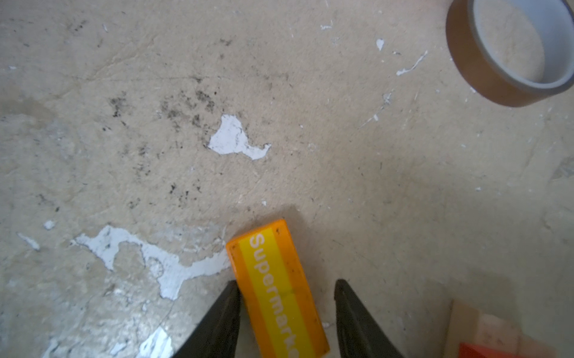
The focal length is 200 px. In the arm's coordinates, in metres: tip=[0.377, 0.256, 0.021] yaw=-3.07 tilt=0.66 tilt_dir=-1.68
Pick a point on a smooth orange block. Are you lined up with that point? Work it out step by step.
Smooth orange block: pixel (270, 275)
Spot straight below the gripper: (284, 293)
Error right in the picture ≈ -0.007 m
Error up in the picture ≈ 0.010 m
Picture right, in the arm's axes = (cos(yaw), sin(yaw)) = (cos(-3.07), sin(-3.07)) = (-0.997, -0.072)
Picture up, in the arm's axes = (-sin(yaw), cos(yaw)) = (0.072, -0.997)
Move = error right * picture right + error up * picture up = -0.007 * (-0.997, -0.072) + 0.010 * (0.072, -0.997) = (0.008, -0.009) m
Target = tip + move = (0.377, 0.256) + (0.008, -0.009) = (0.385, 0.247) m
Distance to move = sqrt(0.008^2 + (-0.009)^2) = 0.012 m
Lined up (within 0.02 m)? 0.012 < 0.02, so yes
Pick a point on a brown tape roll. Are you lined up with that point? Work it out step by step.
Brown tape roll: pixel (509, 90)
Spot straight below the gripper: (284, 293)
Error right in the picture ≈ 0.144 m
Error up in the picture ≈ 0.108 m
Picture right, in the arm's axes = (cos(yaw), sin(yaw)) = (cos(-3.07), sin(-3.07)) = (-0.997, -0.072)
Picture up, in the arm's axes = (-sin(yaw), cos(yaw)) = (0.072, -0.997)
Move = error right * picture right + error up * picture up = 0.144 * (-0.997, -0.072) + 0.108 * (0.072, -0.997) = (-0.136, -0.118) m
Target = tip + move = (0.377, 0.256) + (-0.136, -0.118) = (0.241, 0.138) m
Distance to move = sqrt((-0.136)^2 + (-0.118)^2) = 0.180 m
Lined up (within 0.02 m)? 0.180 >= 0.02, so no
